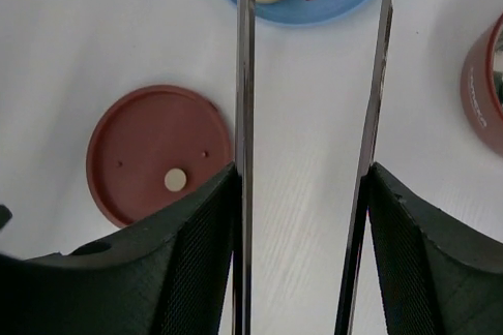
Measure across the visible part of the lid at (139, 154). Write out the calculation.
Physical size ≈ 14.2 cm
Edges: (88, 183), (217, 110)
Size in pixels = √((217 − 88)² + (183 − 110)²) = 148 px
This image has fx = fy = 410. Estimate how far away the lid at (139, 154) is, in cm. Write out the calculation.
Depth = focal length × physical size ÷ size in pixels = 410 × 14.2 ÷ 148 = 39.3 cm
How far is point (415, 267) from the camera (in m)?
0.080
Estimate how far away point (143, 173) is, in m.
0.391
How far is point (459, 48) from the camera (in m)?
0.386
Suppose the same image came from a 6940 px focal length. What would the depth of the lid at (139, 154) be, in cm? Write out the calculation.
Depth = focal length × physical size ÷ size in pixels = 6940 × 14.2 ÷ 148 = 665.9 cm
